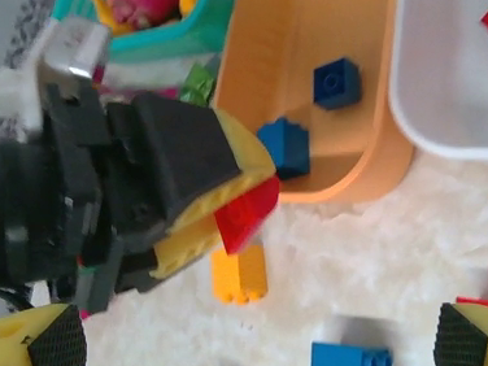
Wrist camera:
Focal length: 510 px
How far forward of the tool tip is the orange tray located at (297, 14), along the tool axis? Around 409 mm
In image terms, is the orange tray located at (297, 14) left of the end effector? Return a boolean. False
